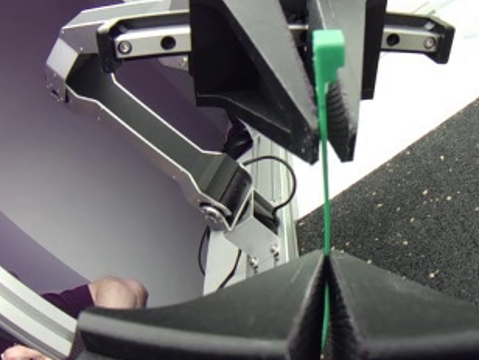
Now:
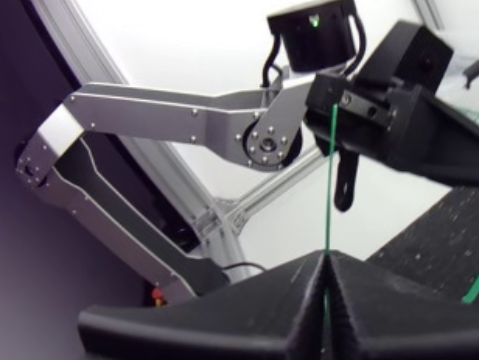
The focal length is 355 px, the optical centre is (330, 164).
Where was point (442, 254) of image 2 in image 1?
[465, 158]
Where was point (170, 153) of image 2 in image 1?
hidden
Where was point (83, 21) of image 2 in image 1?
out of view
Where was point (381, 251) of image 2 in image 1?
[408, 150]
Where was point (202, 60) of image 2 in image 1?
out of view
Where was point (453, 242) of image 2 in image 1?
out of view
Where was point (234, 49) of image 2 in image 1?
out of view
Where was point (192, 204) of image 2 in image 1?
hidden
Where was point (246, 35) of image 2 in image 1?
out of view
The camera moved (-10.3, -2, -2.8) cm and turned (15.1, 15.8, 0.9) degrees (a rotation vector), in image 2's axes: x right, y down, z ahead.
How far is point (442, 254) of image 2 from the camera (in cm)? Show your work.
Match in image 1: (465, 158)
Lens distortion: too large to triangulate
Estimated depth ≈ 45.1 cm
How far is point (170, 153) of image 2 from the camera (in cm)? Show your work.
Match in image 1: hidden, so can't triangulate
Estimated depth ≈ 69.2 cm
